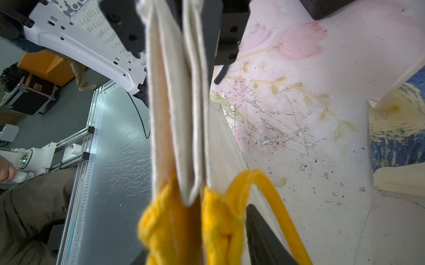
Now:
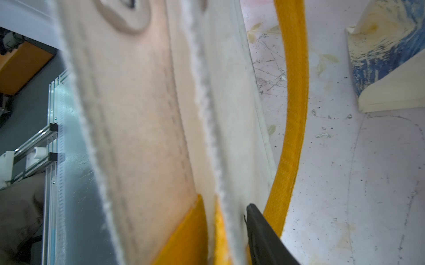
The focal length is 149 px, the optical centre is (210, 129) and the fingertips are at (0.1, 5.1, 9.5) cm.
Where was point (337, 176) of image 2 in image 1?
[343, 248]
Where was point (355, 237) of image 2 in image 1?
out of view
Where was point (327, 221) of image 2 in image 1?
out of view
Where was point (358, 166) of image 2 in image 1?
[367, 243]
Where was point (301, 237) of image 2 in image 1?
out of view
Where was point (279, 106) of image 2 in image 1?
[292, 160]
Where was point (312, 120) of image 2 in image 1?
[323, 182]
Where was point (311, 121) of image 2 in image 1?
[322, 183]
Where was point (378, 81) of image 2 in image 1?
[397, 166]
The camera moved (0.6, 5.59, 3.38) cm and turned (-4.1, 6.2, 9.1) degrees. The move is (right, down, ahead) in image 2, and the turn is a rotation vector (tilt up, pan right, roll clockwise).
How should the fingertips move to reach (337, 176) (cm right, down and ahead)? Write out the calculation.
In image 1: (343, 248)
Lens distortion: small, but non-square pixels can throw off triangulation
Depth ~ 23.9 cm
Right of the camera ~ 20.5 cm
Down from the camera ~ 7.1 cm
Offset = (right, down, depth) - fingertips = (20.5, 7.1, 23.9) - (0.1, 5.1, 9.5) = (20.4, 2.0, 14.4) cm
If I closed now, would that point be between the fingertips? no
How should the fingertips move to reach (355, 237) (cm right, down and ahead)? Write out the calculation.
In image 1: out of view, so can't triangulate
Depth ~ 21.9 cm
Right of the camera ~ 21.3 cm
Down from the camera ~ 14.9 cm
Offset = (right, down, depth) - fingertips = (21.3, 14.9, 21.9) - (0.1, 5.1, 9.5) = (21.2, 9.8, 12.4) cm
If I closed now, would that point be between the fingertips? no
